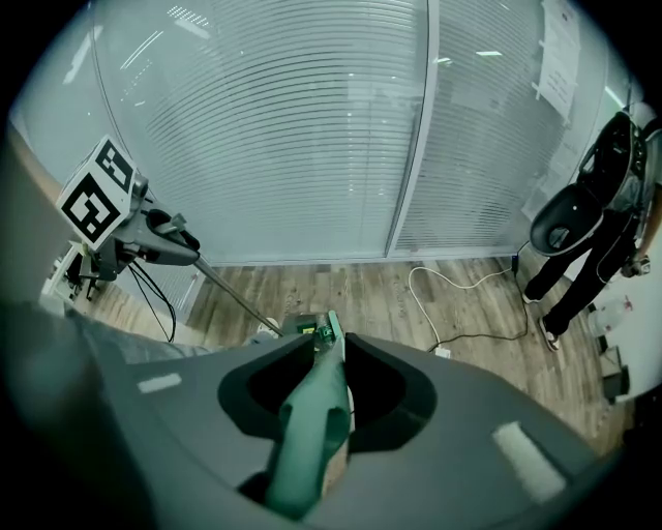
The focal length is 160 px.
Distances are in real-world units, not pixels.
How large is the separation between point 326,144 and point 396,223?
1.502 ft

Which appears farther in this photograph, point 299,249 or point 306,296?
point 299,249

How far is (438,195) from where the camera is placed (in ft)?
1.92

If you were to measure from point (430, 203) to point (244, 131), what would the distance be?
0.80 m

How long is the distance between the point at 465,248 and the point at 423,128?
850mm

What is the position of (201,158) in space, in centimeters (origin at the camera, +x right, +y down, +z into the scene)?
(-51.8, -40.8, 45.5)

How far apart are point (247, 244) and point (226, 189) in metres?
0.36

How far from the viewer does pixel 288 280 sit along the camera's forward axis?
2.956ft

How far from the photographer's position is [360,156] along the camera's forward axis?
498 millimetres

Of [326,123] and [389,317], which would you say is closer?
[326,123]

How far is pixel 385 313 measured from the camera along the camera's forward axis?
0.74 meters

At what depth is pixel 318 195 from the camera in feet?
2.06

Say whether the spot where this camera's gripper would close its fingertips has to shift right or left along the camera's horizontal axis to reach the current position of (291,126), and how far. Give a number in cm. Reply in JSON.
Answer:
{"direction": "left", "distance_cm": 12.1}

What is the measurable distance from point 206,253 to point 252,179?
0.72 m

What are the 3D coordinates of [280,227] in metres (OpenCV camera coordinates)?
(-0.251, -0.169, 0.766)

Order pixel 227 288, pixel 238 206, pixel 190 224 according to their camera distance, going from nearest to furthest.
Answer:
pixel 227 288
pixel 238 206
pixel 190 224

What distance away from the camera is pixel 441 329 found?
2.154 ft

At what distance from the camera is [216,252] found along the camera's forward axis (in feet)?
3.02

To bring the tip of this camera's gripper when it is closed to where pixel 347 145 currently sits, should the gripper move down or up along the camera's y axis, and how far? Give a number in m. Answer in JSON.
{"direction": "up", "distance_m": 0.449}

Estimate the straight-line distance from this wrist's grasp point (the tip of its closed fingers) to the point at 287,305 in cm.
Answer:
75.4

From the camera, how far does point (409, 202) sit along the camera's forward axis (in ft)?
1.96

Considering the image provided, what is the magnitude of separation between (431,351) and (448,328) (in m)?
0.16

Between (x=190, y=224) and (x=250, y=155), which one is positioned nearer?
(x=250, y=155)

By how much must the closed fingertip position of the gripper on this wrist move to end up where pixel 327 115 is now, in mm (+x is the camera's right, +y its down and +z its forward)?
(-3, -509, 282)

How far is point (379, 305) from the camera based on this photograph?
769 mm

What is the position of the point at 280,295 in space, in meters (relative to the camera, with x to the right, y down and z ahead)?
(-0.276, 0.195, 0.840)

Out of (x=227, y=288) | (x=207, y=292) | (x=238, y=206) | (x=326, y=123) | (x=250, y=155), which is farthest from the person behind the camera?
(x=207, y=292)
